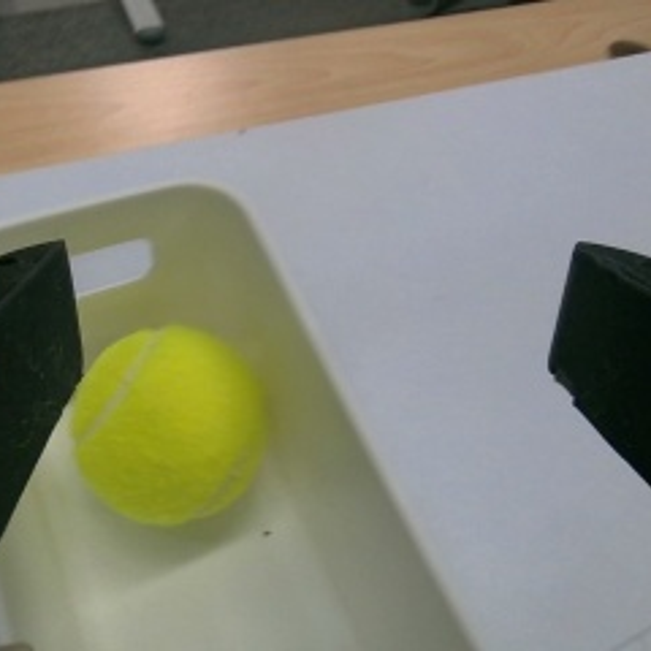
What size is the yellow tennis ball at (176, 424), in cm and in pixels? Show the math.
Physical span ≈ 6.3 cm
Edges: (75, 441), (267, 409)
Span in the image = √((267 - 75)² + (441 - 409)²) = 195 px
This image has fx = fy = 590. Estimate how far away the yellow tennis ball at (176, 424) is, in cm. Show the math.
Depth = focal length · physical span / span in the image = 590 · 6.3 / 195 = 19.1 cm
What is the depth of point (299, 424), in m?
0.192
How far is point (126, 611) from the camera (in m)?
0.209
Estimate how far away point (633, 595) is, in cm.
23.3
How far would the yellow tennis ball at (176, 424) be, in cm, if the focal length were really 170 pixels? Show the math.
Depth = focal length · physical span / span in the image = 170 · 6.3 / 195 = 5.5 cm
